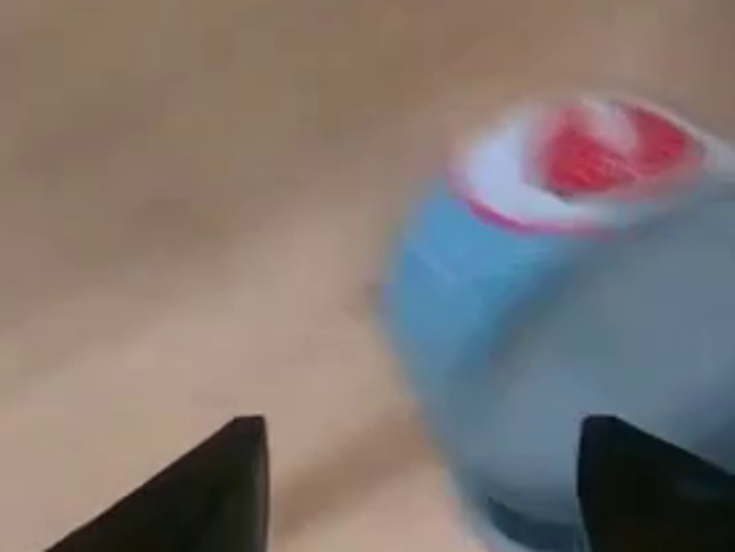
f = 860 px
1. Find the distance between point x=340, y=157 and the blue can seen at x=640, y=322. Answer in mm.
50 mm
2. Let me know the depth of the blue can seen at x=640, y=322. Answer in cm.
11.8 cm
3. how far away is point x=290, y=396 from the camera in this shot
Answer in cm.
15.1 cm
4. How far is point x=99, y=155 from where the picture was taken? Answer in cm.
12.3 cm
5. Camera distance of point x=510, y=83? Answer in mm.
132 mm
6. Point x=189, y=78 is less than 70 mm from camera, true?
nope
